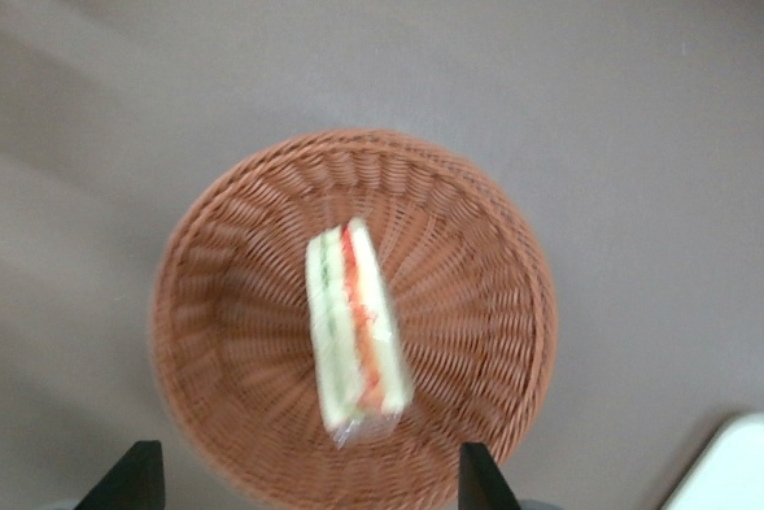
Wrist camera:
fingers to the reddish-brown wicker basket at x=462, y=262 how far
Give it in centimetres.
The straight-line distance between the gripper tips and the reddish-brown wicker basket is 26.1 cm.
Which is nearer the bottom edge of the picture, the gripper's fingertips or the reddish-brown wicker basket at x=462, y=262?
The gripper's fingertips are closer to the bottom edge than the reddish-brown wicker basket at x=462, y=262.
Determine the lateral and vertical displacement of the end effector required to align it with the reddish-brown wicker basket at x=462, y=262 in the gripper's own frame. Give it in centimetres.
To center the reddish-brown wicker basket at x=462, y=262 on the tool axis, the gripper moves 10.0 cm to the right and 3.3 cm up.
